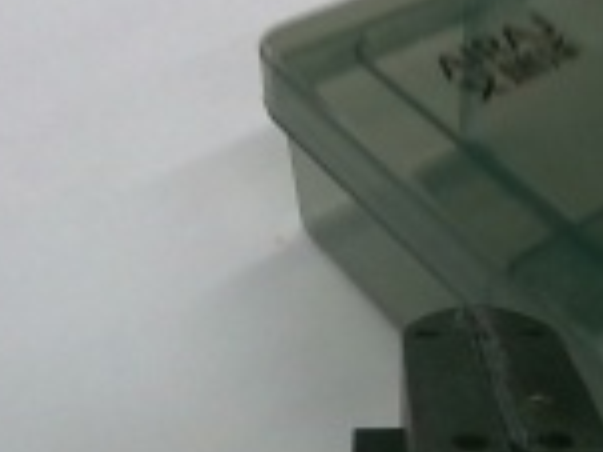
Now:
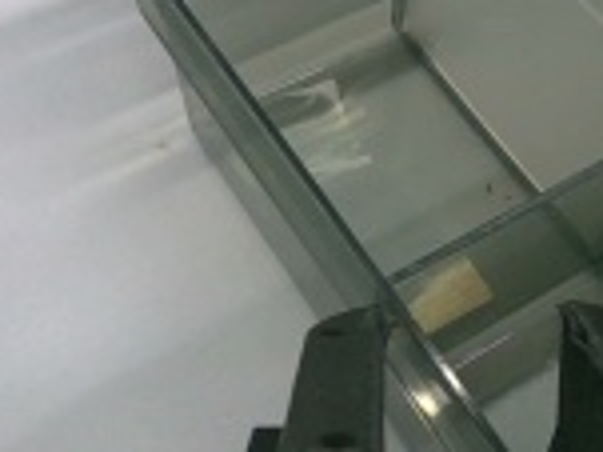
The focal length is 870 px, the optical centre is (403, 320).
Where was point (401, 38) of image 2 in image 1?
[469, 147]
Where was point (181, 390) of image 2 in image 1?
[310, 425]
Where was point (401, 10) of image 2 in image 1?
[470, 123]
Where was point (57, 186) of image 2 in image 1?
[193, 277]
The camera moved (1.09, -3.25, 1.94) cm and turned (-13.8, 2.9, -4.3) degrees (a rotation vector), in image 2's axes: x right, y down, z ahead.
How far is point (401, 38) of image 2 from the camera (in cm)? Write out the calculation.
Match in image 1: (469, 147)
Lens distortion: small
Corrected for the turn = (469, 147) rotated by (13.8, -2.9, 4.3) degrees = (450, -81)
Parallax in y = -81 - 38 = -119 px
Pixels from centre = -81 - 320 = -401 px
Depth = (focal length * move down - pixels from centre * move ahead) / parallax = (870 * (-3.25) - (-401) * 1.94) / (-119) = (-2827.5 - (-777.94)) / (-119) = -2049.56 / (-119) = 17.2 cm
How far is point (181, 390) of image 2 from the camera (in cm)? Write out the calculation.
Match in image 1: (310, 425)
Lens distortion: small
Corrected for the turn = (310, 425) rotated by (13.8, -2.9, 4.3) degrees = (265, 206)
Parallax in y = 206 - 390 = -184 px
Pixels from centre = 206 - 320 = -114 px
Depth = (focal length * move down - pixels from centre * move ahead) / parallax = (870 * (-3.25) - (-114) * 1.94) / (-184) = (-2827.5 - (-221.16)) / (-184) = -2606.34 / (-184) = 14.2 cm
